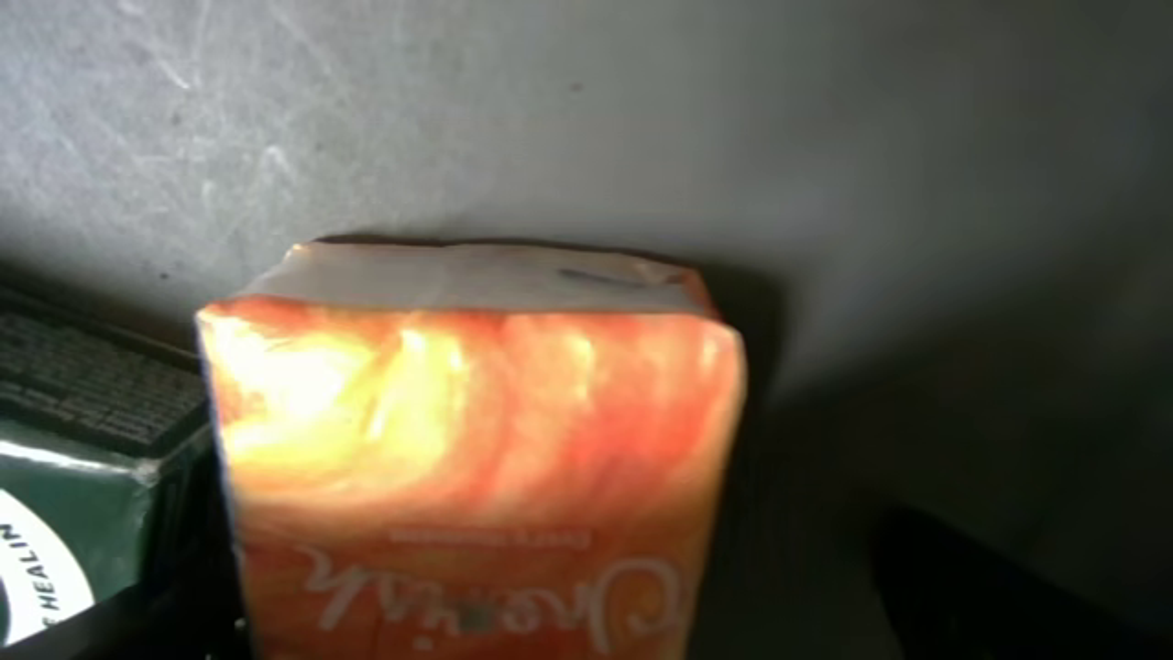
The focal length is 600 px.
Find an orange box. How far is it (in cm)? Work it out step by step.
Position in the image: (479, 393)
Edges: (222, 451), (726, 451)
Apparent size = 726 - 222 = 504 px
Physical size ≈ 5.4 cm
Distance = focal length · physical size / apparent size = 600 · 5.4 / 504 = 6.4 cm
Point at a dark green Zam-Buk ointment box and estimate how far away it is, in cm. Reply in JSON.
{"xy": [103, 402], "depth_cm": 7.5}
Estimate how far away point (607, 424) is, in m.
0.06
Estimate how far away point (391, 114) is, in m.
0.08
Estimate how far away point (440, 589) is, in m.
0.07
